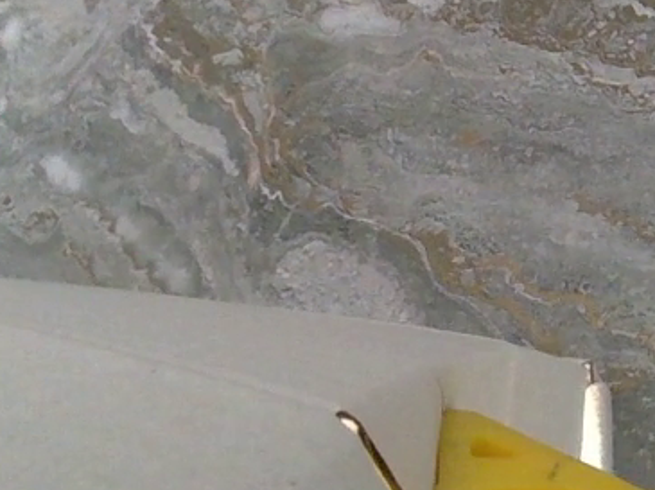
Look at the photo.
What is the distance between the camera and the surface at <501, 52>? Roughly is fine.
Approx. 24 cm.

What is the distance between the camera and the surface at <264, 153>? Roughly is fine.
Approx. 28 cm.

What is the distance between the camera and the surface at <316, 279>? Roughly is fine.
Approx. 25 cm.

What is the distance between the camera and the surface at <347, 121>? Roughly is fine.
Approx. 27 cm.

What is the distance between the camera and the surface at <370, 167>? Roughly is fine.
Approx. 26 cm.

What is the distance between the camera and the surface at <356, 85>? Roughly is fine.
Approx. 27 cm.

